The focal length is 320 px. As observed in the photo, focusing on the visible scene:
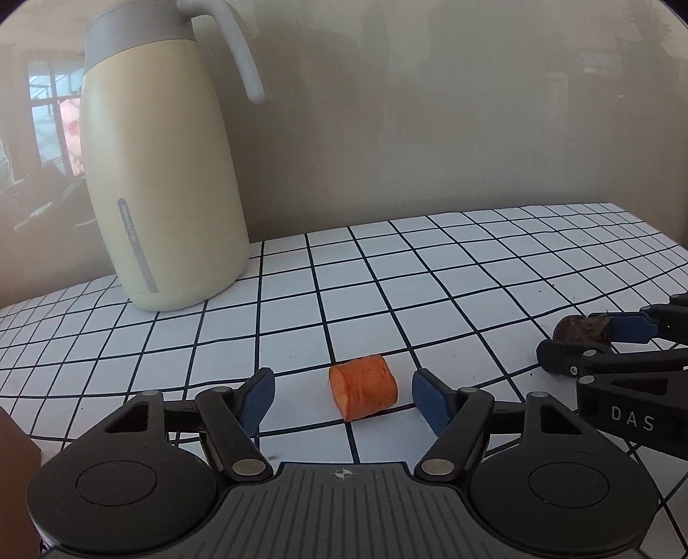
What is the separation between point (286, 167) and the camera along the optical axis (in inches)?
13.05

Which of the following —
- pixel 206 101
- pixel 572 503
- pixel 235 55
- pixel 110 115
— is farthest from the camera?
pixel 206 101

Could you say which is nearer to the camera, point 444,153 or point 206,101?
point 206,101

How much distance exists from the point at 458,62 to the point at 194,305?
388 mm

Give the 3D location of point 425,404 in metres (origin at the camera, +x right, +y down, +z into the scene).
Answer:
(0.032, 0.043, 0.121)

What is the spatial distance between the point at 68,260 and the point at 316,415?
42.1cm

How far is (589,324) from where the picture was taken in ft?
0.494

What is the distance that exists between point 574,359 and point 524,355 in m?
0.043

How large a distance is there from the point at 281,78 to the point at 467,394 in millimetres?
336

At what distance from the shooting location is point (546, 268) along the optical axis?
0.254m

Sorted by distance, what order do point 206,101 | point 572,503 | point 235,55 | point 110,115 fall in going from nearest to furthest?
point 572,503
point 110,115
point 235,55
point 206,101

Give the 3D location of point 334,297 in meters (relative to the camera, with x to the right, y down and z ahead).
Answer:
(-0.007, 0.000, 0.245)

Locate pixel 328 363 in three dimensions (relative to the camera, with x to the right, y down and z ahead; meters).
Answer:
(-0.009, 0.040, 0.190)

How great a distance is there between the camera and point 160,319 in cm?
24.0

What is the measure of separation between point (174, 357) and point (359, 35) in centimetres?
35.7

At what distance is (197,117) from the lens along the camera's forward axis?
0.194 meters

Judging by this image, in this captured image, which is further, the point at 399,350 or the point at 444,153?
the point at 444,153

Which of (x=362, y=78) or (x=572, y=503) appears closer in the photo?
(x=572, y=503)

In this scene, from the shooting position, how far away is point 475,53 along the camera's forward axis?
282mm

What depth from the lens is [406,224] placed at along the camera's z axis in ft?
1.139

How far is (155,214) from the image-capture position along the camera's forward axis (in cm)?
19.9

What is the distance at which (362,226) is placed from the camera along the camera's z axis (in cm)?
35.2

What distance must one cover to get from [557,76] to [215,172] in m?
0.465
